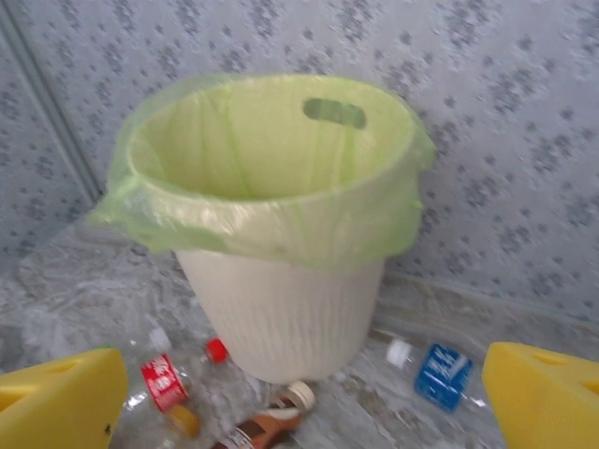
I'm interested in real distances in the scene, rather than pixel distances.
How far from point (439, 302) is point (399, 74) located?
0.324 meters

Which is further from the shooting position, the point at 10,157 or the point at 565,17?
the point at 10,157

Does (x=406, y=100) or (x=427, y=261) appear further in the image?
(x=427, y=261)

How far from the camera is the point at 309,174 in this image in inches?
18.36

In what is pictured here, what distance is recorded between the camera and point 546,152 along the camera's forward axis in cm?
40.5

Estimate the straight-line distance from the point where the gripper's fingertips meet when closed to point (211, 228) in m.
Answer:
0.167

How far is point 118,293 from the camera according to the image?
58.9 centimetres

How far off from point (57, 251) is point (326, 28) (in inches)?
24.16

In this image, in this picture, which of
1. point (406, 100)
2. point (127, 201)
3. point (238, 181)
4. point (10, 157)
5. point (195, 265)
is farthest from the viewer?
point (10, 157)

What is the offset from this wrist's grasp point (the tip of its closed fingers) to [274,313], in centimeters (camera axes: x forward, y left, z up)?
(23.8, 2.5, -4.5)

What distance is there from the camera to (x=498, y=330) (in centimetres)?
49.3

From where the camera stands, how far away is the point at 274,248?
259 millimetres

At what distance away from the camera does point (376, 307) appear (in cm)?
53.6

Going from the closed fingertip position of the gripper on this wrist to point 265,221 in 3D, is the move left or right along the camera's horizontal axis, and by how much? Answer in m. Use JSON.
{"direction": "left", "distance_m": 0.025}

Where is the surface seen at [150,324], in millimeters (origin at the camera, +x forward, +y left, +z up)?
(538, 223, -147)

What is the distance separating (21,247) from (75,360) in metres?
0.824

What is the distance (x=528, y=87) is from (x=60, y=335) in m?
0.682

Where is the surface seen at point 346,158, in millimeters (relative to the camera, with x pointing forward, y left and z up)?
(426, -54, 77)

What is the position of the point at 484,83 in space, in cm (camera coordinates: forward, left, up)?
(38.9, -19.7, 15.2)

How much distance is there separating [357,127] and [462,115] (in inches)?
4.96

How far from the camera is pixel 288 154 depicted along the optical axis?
464mm

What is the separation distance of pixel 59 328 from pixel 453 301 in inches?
23.14

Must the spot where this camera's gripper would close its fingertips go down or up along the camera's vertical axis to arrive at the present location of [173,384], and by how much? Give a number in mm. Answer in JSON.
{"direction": "down", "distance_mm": 146}

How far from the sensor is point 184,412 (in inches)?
15.60

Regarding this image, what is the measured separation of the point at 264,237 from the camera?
0.249 metres

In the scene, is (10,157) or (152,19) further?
(10,157)

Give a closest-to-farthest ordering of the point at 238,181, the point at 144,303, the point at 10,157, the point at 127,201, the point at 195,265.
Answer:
the point at 127,201 < the point at 195,265 < the point at 238,181 < the point at 144,303 < the point at 10,157
